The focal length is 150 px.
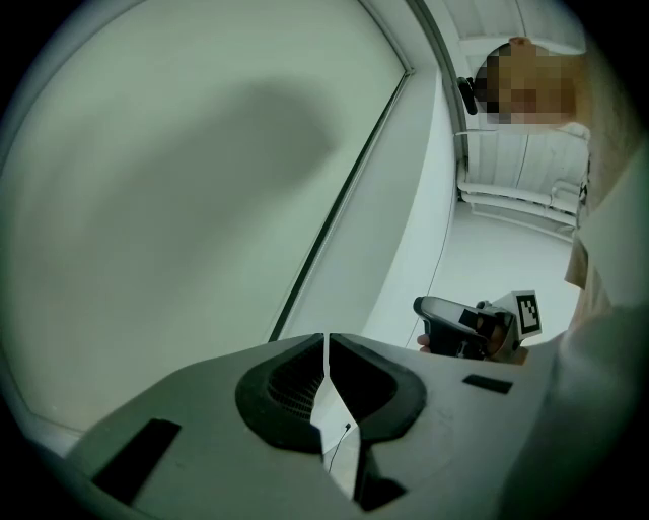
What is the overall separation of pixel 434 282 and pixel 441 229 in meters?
0.444

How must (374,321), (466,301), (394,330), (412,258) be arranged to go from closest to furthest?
(374,321) → (412,258) → (394,330) → (466,301)

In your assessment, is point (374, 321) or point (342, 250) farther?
point (342, 250)

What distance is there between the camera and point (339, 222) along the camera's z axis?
44.4cm

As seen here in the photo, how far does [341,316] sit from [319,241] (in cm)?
22.5

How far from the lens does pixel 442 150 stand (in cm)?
49.1

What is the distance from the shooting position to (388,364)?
0.063 m

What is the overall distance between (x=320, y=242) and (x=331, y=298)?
17.1cm

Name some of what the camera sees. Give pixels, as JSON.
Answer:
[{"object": "blind", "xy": [184, 182]}]

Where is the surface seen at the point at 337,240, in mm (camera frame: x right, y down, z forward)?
(32, -55, 427)

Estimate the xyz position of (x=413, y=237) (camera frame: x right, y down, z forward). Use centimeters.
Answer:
(21.9, -5.7, 35.3)

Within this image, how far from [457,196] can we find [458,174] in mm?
353

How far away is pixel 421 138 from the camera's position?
0.353 metres

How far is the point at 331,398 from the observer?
285mm

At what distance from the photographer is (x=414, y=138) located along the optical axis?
1.215ft

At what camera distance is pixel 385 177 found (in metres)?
0.394

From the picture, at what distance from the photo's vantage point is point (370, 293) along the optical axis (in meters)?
0.313

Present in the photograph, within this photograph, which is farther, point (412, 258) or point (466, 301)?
point (466, 301)
